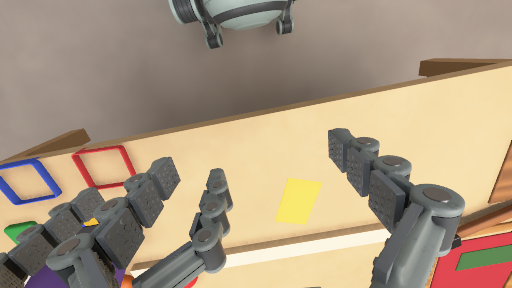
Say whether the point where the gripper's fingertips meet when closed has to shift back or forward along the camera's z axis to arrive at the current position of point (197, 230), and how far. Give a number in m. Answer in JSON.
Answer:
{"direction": "back", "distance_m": 0.025}

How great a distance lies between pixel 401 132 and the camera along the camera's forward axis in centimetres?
43.3

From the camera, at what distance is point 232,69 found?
105.1 cm

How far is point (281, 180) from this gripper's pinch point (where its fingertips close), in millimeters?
332

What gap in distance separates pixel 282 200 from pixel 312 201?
77 mm

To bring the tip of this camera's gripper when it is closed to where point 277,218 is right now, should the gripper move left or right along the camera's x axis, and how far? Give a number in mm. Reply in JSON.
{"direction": "right", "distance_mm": 60}

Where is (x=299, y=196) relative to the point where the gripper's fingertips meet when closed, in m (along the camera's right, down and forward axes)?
(0.112, 0.120, 0.338)

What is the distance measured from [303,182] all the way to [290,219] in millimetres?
117

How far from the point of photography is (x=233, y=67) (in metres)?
1.047

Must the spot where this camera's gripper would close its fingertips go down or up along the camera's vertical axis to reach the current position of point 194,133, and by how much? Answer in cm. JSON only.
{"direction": "up", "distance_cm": 3.1}

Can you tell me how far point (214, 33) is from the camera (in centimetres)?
80.3

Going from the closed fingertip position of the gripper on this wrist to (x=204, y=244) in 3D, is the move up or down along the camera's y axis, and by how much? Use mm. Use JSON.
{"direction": "down", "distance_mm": 46}

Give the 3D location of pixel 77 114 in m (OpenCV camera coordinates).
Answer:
(-0.992, -0.164, 1.097)

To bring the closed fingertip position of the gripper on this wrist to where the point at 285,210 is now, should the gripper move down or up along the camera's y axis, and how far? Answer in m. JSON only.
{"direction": "down", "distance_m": 0.160}

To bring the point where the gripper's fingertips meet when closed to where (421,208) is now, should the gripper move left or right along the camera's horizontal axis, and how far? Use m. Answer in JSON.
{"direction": "right", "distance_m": 0.061}

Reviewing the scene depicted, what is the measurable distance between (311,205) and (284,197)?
0.251 ft

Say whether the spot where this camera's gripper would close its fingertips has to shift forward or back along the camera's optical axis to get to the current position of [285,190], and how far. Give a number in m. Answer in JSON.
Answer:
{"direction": "forward", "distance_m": 0.328}

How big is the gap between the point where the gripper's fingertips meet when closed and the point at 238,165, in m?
0.298

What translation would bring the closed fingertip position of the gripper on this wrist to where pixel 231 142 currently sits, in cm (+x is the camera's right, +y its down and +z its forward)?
(-4.8, -1.2, 27.0)

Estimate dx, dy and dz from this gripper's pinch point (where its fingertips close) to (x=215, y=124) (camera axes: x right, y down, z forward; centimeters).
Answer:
(-7.8, -4.9, 25.2)
